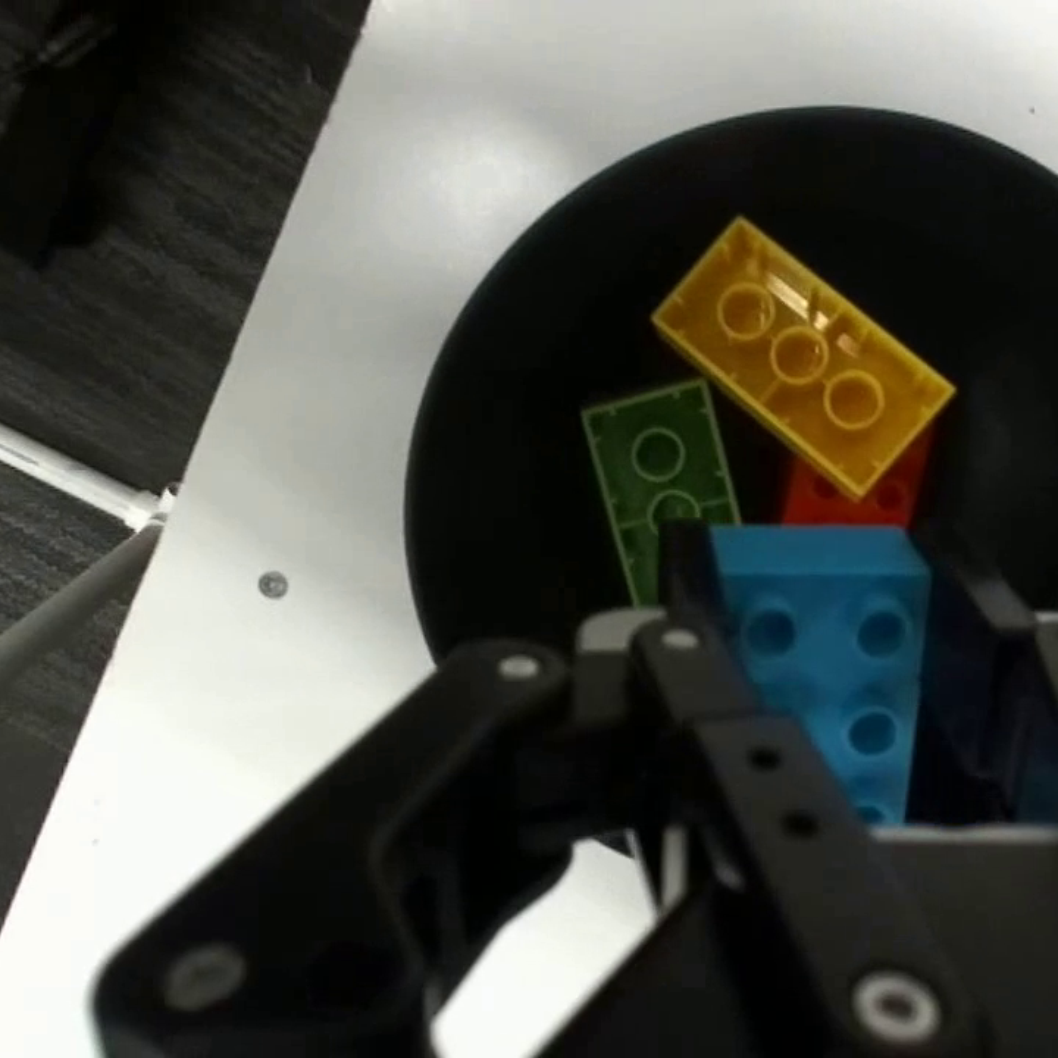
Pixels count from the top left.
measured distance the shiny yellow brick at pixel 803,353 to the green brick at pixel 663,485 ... 4.9 centimeters
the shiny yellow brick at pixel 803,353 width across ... 3.2 centimeters
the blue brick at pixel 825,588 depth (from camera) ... 16.1 centimeters
